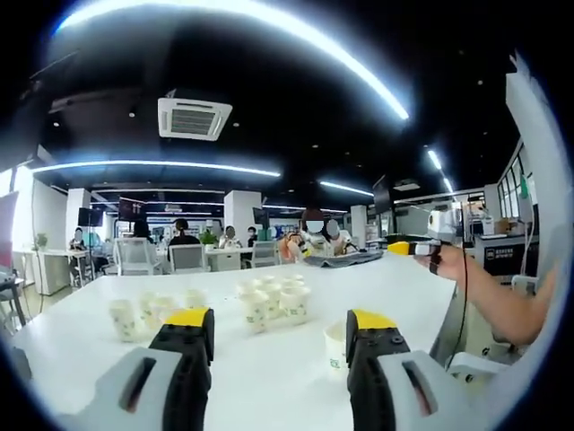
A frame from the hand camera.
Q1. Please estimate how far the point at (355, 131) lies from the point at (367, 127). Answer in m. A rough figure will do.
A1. 0.2 m

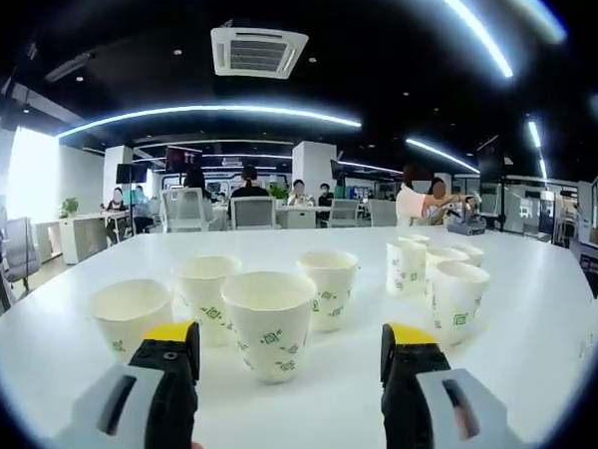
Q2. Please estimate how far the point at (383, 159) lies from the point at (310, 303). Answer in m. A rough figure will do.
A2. 5.9 m

